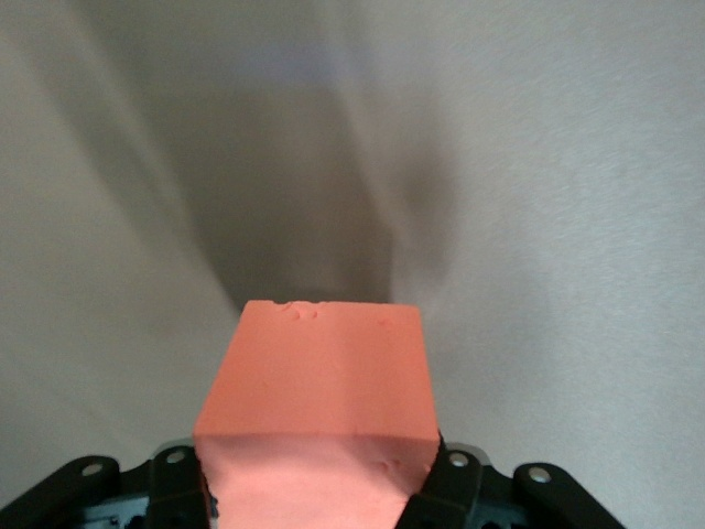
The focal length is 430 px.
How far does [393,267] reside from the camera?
17.4cm

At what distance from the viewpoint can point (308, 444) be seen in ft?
0.338

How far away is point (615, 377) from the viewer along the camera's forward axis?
179 mm

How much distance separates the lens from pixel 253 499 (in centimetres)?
11.2

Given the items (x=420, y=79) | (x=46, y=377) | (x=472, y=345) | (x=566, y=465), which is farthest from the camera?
(x=46, y=377)

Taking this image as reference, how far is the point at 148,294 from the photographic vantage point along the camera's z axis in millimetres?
210

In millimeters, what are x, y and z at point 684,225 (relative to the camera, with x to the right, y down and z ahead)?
(111, -15, 143)

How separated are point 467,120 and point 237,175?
8.8 centimetres

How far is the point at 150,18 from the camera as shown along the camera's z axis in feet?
0.476

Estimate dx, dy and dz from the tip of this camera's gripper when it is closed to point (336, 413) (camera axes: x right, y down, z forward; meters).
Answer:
(0.005, -0.026, -0.057)

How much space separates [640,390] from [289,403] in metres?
0.156

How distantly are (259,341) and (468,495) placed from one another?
71 millimetres

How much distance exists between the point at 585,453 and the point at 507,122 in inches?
6.44

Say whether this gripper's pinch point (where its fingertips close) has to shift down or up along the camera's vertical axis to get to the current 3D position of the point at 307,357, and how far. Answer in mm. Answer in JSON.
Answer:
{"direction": "up", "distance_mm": 36}

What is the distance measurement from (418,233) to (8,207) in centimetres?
19.2

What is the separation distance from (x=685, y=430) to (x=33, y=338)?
13.36 inches

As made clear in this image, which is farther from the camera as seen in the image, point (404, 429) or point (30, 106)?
point (30, 106)

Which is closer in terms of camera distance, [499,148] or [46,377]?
[499,148]

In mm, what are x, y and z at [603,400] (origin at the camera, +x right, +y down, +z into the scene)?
(109, 58, 186)

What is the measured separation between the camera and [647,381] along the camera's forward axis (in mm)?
177

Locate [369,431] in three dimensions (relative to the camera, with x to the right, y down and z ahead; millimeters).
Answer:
(3, 39, 103)

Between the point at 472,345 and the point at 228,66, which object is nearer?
the point at 228,66

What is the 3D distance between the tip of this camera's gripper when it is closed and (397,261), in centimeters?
7.1

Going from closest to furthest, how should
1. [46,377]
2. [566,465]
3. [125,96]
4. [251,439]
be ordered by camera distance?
[251,439]
[125,96]
[566,465]
[46,377]

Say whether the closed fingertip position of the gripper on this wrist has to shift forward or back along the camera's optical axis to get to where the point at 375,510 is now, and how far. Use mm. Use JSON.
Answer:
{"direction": "back", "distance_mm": 50}

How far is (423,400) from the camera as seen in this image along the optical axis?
0.373 feet

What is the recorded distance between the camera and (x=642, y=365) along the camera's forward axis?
0.568 feet
